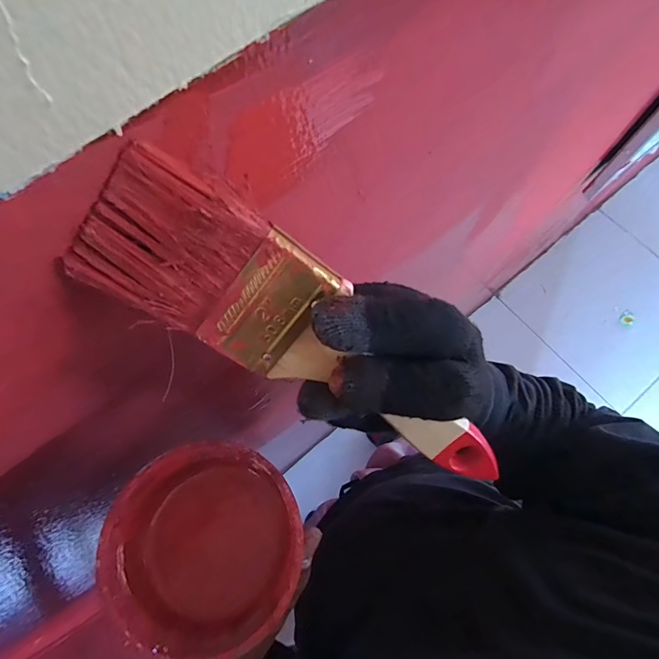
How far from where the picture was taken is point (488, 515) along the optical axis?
32.4 cm

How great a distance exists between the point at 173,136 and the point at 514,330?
5.035 feet

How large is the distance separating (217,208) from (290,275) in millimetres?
31

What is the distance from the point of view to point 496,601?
0.245 metres

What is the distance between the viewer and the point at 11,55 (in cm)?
7.7

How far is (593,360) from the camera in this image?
144.8cm

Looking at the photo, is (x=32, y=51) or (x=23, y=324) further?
(x=23, y=324)

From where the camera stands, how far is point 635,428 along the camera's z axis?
29.2 centimetres

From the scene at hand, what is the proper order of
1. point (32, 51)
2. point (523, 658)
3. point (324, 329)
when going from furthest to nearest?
1. point (523, 658)
2. point (324, 329)
3. point (32, 51)

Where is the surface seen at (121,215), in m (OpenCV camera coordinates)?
(-0.061, -0.034, 0.116)

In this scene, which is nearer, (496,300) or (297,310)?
(297,310)

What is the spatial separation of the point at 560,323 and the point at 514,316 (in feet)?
0.585

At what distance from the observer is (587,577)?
0.211m

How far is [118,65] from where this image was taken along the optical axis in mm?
91

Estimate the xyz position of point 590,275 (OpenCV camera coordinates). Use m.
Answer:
(0.977, -0.202, 1.466)

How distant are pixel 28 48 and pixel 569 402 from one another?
0.368 metres

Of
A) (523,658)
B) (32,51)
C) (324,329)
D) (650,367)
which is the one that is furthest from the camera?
(650,367)

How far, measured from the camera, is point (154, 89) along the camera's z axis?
0.101 metres

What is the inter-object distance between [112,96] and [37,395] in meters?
0.128

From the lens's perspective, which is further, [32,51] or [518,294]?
[518,294]

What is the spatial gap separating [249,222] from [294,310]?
33 mm

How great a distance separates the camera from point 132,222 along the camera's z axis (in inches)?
4.61

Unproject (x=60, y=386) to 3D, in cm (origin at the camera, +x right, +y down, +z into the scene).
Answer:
(-11.5, 2.4, 16.7)
